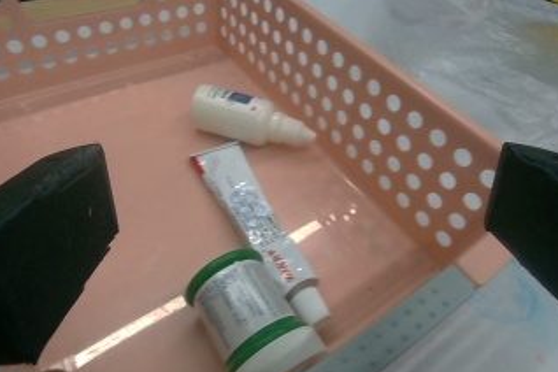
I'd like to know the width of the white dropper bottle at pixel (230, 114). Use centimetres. 2.8 centimetres
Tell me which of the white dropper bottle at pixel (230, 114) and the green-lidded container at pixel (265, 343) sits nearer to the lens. the green-lidded container
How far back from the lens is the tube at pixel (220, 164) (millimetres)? 239 millimetres
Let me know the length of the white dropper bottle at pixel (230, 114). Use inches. 3.2 inches
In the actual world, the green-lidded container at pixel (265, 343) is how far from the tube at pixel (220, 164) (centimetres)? 12.4 centimetres
